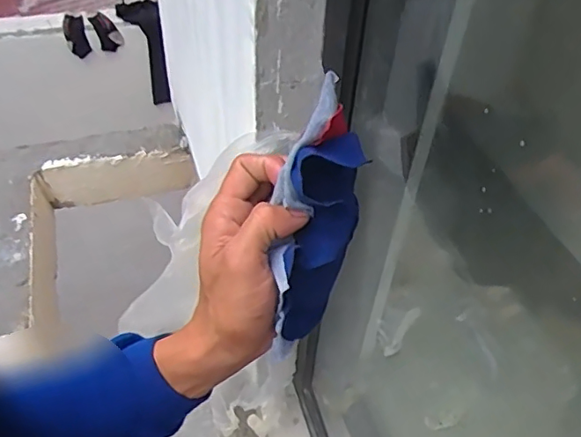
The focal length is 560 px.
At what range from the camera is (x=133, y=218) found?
162.9cm

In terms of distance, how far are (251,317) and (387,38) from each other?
0.260 metres

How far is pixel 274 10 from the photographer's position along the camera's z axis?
15.77 inches

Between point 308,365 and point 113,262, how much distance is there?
1101 millimetres

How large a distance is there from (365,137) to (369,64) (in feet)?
0.207

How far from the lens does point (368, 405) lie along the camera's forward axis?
0.975 metres

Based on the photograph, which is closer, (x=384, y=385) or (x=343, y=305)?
(x=343, y=305)

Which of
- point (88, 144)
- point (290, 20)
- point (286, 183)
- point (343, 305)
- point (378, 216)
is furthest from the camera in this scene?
point (88, 144)

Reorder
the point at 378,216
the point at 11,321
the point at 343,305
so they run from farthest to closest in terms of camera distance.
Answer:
1. the point at 11,321
2. the point at 343,305
3. the point at 378,216

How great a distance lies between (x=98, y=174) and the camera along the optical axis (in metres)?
1.525

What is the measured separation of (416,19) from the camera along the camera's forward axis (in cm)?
44.8

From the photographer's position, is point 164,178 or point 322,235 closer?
point 322,235

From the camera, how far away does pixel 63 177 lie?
59.09 inches

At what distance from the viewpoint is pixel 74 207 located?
157.2 cm

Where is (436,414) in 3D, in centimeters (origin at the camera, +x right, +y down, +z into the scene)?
(23.9, 32.2, 91.2)

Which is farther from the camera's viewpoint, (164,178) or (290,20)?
(164,178)

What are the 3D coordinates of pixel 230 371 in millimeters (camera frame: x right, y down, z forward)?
(-38, 97, 354)

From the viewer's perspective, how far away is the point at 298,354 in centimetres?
73.4

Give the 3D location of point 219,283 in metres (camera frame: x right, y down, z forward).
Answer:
(-0.041, 0.037, 0.321)

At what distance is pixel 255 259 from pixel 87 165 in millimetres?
1311

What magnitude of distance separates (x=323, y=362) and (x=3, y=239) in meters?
0.942

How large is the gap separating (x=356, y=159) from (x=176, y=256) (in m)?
0.384

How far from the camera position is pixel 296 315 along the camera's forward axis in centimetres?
34.1
